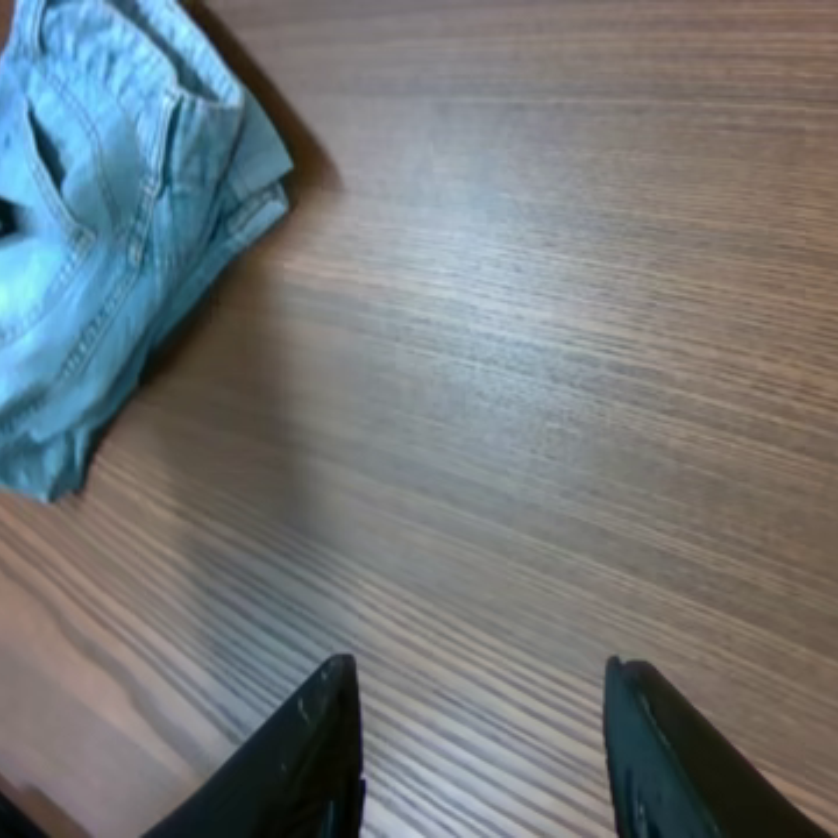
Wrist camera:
the denim up/down from approach axis (gripper frame) (cm): 4 up
gripper advance to level with the pocket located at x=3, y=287 (cm): 34
the denim z-depth (cm): 41
L/R of the denim w.r.t. gripper: left
the pocket offset from gripper (L/R) (cm): 28 left
